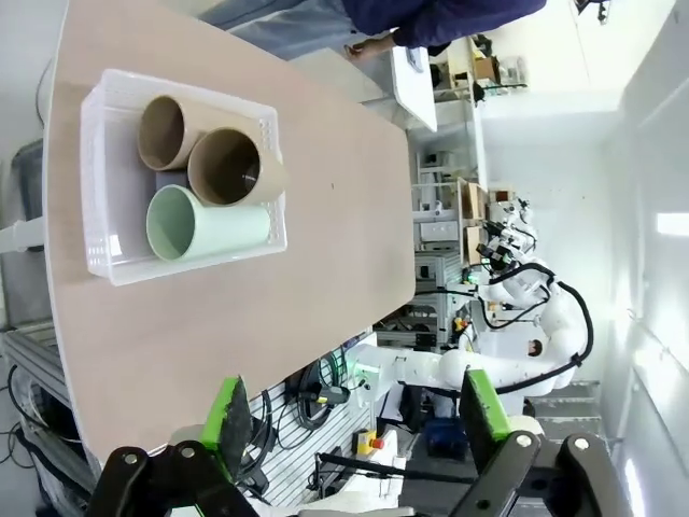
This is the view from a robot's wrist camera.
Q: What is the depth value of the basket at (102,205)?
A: Roughly 31.6 cm.
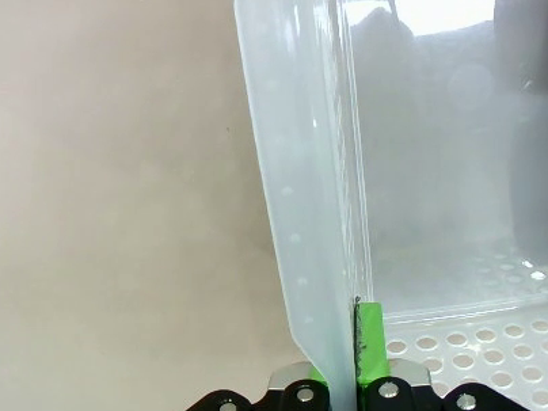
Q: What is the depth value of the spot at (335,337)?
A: Roughly 10.1 cm.
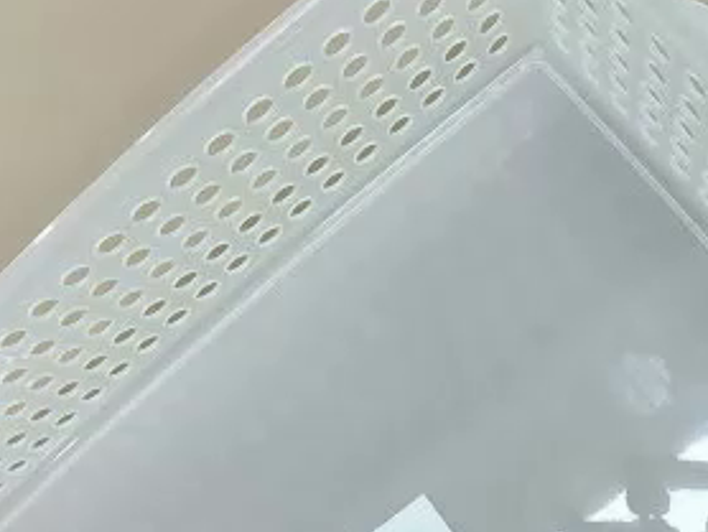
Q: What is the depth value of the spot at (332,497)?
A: Roughly 25.1 cm.
